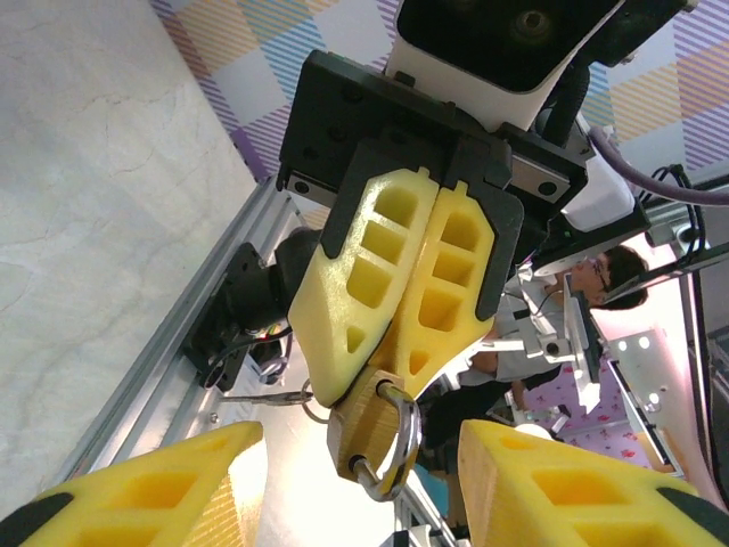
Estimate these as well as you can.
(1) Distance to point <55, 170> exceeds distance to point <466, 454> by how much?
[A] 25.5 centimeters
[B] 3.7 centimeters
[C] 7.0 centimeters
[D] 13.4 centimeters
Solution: [A] 25.5 centimeters
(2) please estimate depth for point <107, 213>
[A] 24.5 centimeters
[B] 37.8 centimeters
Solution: [B] 37.8 centimeters
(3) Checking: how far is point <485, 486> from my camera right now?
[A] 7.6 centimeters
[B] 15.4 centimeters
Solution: [A] 7.6 centimeters
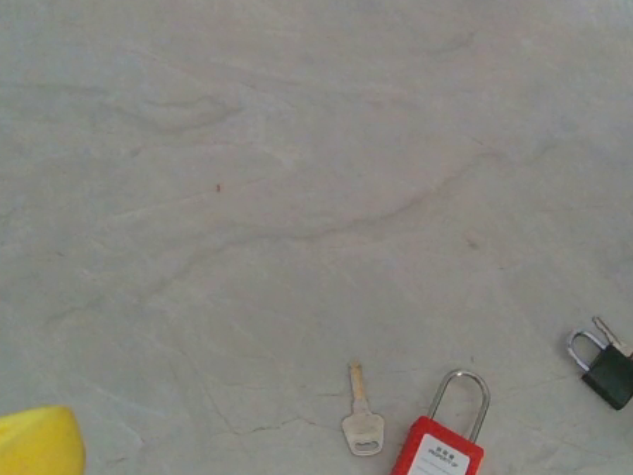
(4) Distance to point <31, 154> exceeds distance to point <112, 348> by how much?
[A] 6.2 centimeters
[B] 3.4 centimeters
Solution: [A] 6.2 centimeters
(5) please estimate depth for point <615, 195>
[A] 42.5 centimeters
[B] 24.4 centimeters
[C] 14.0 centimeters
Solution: [A] 42.5 centimeters
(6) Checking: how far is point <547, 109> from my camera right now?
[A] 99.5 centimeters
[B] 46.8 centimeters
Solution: [B] 46.8 centimeters
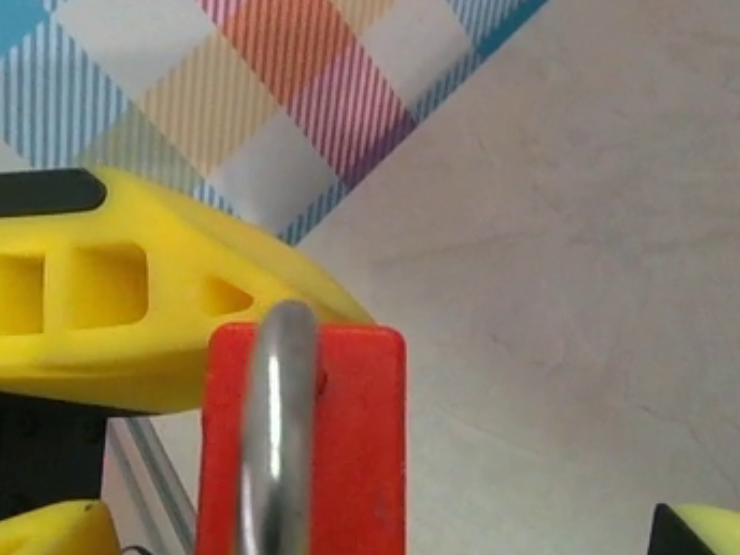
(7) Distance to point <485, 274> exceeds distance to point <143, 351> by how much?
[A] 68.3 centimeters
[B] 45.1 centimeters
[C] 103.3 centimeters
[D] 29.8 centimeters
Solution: [B] 45.1 centimeters
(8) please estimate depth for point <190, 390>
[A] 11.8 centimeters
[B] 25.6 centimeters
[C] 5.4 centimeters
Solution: [A] 11.8 centimeters
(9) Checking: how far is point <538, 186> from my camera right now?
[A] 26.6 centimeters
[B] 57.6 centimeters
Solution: [B] 57.6 centimeters
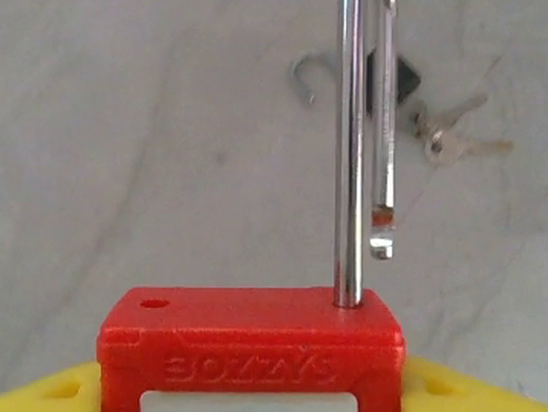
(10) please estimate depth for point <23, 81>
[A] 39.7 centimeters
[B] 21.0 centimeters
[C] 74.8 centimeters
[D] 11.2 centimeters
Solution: [A] 39.7 centimeters
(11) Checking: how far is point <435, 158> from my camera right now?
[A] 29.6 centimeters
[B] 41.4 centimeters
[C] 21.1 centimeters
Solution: [A] 29.6 centimeters
